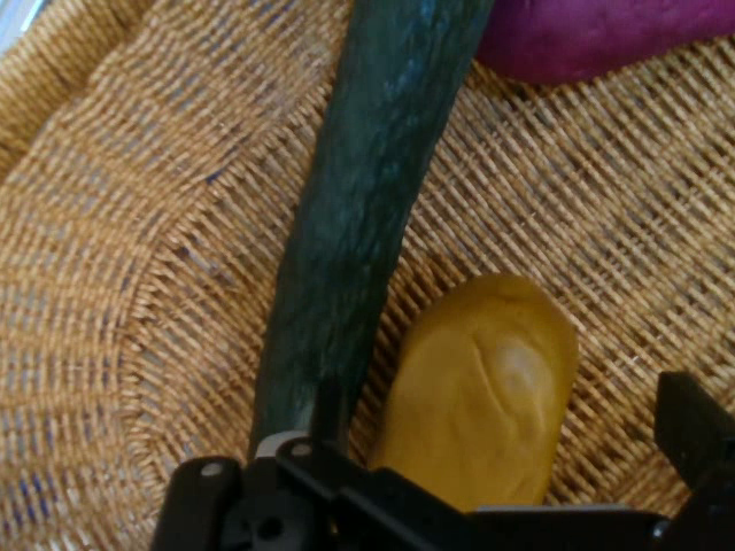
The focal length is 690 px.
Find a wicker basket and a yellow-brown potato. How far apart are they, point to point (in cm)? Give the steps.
Wicker basket: pixel (103, 288), depth ≈ 25.8 cm
Yellow-brown potato: pixel (488, 392), depth ≈ 18.5 cm
Gap in the image plane ≈ 13.2 cm
Depth gap = 25.8 - 18.5 = 7.3 cm
Distance = sqrt(gap in the image plane^2 + depth gap^2) = sqrt(13.2^2 + 7.3^2) = 15.1 cm
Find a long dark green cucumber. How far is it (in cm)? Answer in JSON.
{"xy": [368, 195], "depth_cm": 20.1}
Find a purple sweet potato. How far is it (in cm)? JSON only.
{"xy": [597, 35], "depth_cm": 20.6}
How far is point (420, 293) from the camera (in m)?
0.245
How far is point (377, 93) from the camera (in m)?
0.191
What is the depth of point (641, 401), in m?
0.231
